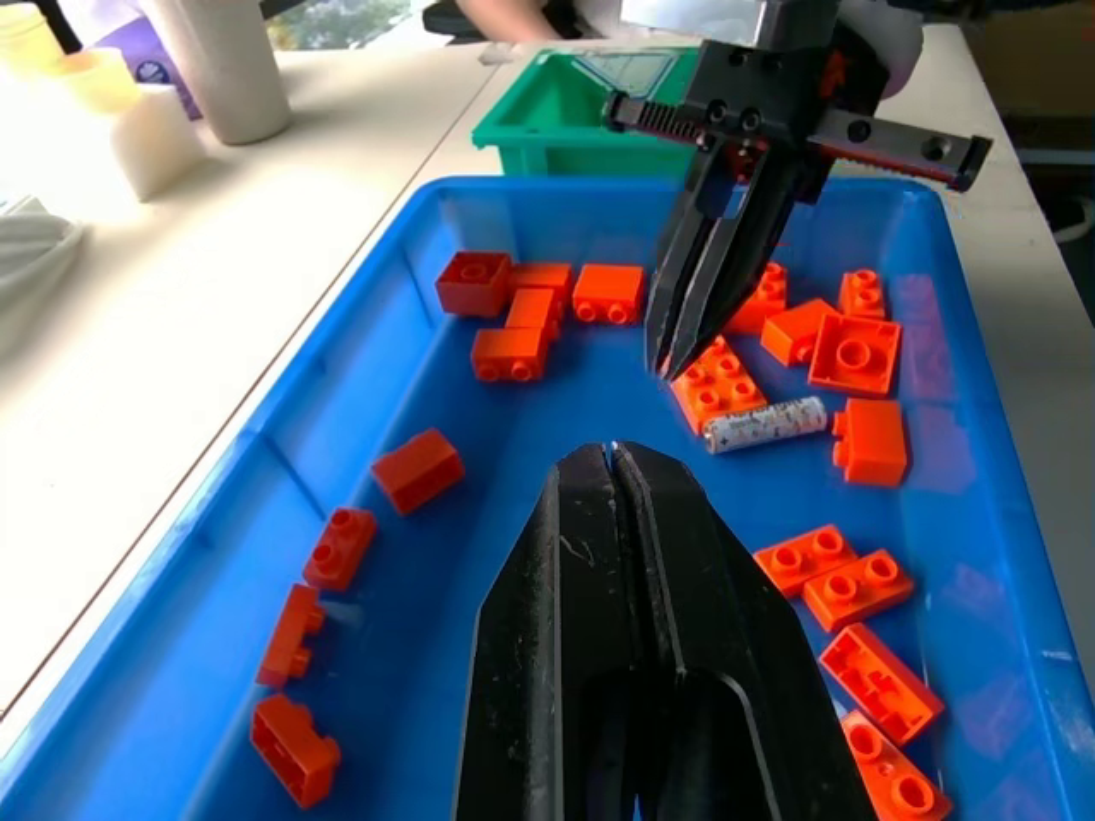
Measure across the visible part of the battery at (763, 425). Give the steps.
Actual size: about 4.7 cm
Edge pixels: (704, 438), (826, 412)
Size in pixels = sqrt((826 - 704)^2 + (438 - 412)^2) = 125 px
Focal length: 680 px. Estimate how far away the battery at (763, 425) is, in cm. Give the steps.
Depth = focal length * actual size / size in pixels = 680 * 4.7 / 125 = 25.6 cm
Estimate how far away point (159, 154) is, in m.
0.492
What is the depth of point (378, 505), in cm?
25.7
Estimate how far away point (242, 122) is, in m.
0.529
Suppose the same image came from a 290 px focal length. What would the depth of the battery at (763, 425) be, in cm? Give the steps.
Depth = focal length * actual size / size in pixels = 290 * 4.7 / 125 = 10.9 cm
